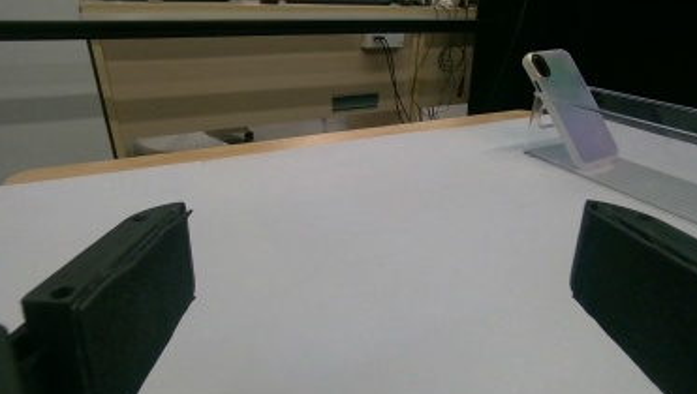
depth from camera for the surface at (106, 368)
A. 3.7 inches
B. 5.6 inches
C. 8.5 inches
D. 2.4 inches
D. 2.4 inches
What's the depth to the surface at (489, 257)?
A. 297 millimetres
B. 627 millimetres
A. 297 millimetres
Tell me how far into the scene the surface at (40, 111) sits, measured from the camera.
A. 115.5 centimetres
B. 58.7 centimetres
A. 115.5 centimetres
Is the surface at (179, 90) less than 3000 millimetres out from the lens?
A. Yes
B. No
A. Yes
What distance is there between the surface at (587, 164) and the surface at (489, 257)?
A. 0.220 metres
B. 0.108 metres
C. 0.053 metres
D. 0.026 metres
A. 0.220 metres
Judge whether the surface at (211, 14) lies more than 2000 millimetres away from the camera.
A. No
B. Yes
A. No
